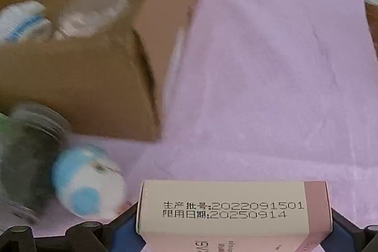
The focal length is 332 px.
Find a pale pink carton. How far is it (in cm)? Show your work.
Pixel: (233, 219)
Endpoints: (136, 218), (331, 220)
Span in pixels = √((331 - 136)² + (220 - 218)²) = 195 px
Physical span ≈ 7.2 cm
Depth = focal length · physical span / span in pixels = 332 · 7.2 / 195 = 12.3 cm
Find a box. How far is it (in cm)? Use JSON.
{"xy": [69, 77], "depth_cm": 18.2}
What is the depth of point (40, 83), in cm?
18.7
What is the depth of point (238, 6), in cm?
34.4
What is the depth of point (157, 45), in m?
0.19
